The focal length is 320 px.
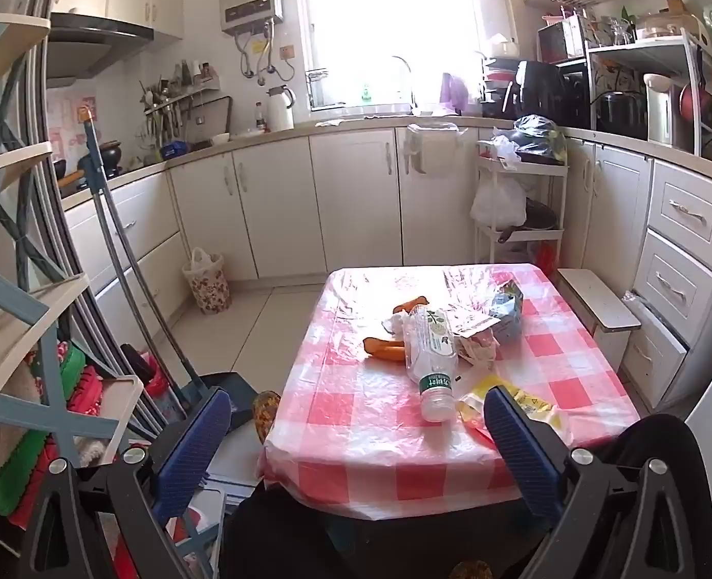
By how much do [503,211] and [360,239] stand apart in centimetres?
67.4

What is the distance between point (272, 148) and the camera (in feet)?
4.216

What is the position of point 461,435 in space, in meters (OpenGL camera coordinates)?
(0.124, -0.170, -0.326)

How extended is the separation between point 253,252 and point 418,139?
962mm

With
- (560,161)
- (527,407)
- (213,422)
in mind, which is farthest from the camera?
(560,161)

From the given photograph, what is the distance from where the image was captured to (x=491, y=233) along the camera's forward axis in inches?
45.32

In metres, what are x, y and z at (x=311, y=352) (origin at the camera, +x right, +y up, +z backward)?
(-0.070, -0.100, -0.494)

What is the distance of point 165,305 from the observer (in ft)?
4.342

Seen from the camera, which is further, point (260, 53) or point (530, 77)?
point (260, 53)

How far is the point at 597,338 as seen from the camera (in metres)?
0.730

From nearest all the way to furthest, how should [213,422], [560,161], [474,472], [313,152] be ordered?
[213,422] < [474,472] < [560,161] < [313,152]

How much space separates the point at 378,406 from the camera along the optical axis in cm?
38.5

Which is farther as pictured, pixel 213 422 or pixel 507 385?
pixel 507 385

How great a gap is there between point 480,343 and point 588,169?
102.4 centimetres

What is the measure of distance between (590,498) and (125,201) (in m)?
1.488

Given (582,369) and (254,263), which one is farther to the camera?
(254,263)

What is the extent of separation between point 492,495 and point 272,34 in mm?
2163

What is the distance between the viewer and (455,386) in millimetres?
396

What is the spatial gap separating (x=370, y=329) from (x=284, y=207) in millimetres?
1059

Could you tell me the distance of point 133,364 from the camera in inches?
27.02

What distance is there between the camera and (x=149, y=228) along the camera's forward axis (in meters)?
1.217

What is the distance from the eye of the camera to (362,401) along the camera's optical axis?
1.293 feet

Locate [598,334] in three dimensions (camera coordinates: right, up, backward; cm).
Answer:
(71.8, -12.7, -72.4)
